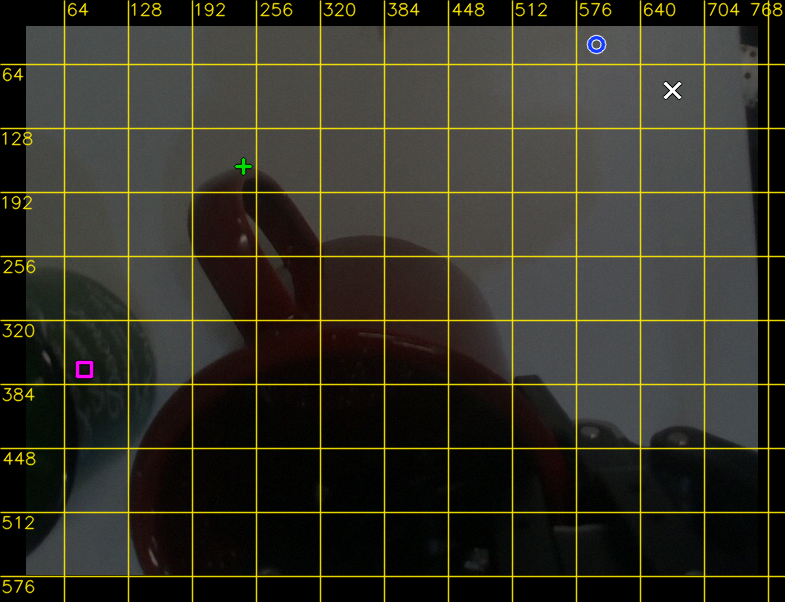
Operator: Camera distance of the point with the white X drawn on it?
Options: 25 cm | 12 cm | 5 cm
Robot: 25 cm
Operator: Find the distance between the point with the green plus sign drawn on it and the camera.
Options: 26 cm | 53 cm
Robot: 26 cm
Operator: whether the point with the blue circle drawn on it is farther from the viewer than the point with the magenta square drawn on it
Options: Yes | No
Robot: Yes
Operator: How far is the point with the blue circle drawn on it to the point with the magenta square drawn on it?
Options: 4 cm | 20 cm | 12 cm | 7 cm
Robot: 20 cm
